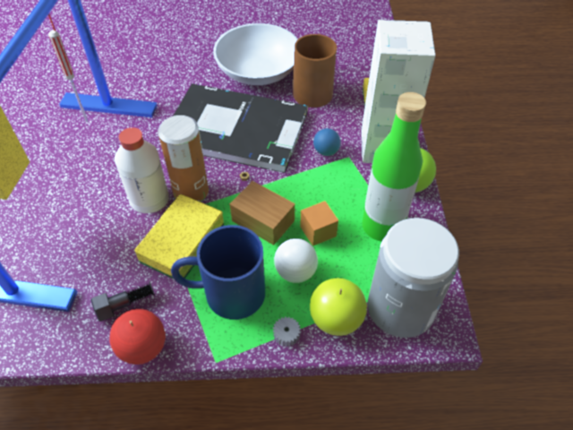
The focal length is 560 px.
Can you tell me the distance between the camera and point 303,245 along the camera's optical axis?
28.38 inches

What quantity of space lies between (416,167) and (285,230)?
0.698 ft

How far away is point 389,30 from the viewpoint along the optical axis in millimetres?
745

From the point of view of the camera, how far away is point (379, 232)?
77.5 cm

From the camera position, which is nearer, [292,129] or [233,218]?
[233,218]

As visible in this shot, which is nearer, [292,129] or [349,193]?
[349,193]

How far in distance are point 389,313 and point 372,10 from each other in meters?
0.703

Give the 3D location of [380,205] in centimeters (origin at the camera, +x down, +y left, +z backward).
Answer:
(-1.2, -12.2, -73.1)

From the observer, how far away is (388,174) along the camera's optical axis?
682 millimetres

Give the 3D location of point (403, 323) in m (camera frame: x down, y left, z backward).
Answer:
(0.129, -0.138, -0.668)

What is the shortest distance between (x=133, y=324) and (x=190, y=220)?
177mm

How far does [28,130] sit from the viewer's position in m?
0.922

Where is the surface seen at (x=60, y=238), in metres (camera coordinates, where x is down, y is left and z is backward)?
(0.033, 0.317, -0.792)

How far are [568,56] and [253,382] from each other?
1932 millimetres

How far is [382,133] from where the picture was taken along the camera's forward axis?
82.7 cm

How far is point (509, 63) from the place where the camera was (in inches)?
94.14

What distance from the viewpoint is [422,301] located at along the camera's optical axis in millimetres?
623

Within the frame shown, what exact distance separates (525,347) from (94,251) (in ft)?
4.295

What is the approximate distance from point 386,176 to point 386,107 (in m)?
0.145

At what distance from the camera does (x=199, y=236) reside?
75.7 cm
